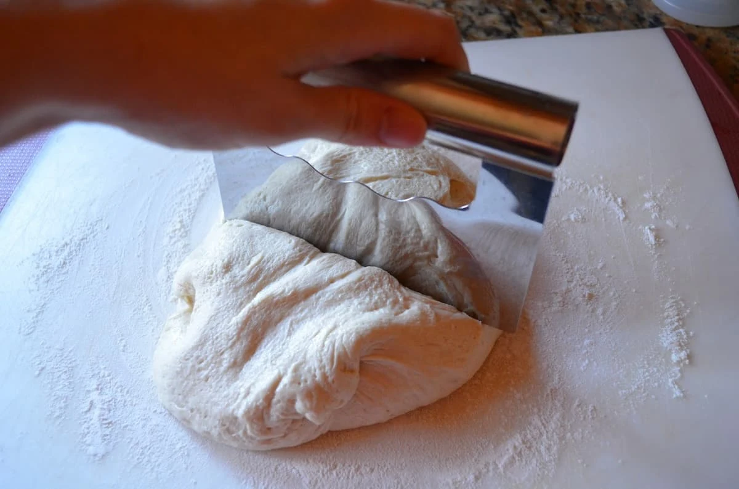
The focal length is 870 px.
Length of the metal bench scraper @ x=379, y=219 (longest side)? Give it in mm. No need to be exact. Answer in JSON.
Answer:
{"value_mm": 151}
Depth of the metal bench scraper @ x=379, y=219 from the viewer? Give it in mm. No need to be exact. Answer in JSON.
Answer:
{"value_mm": 409}
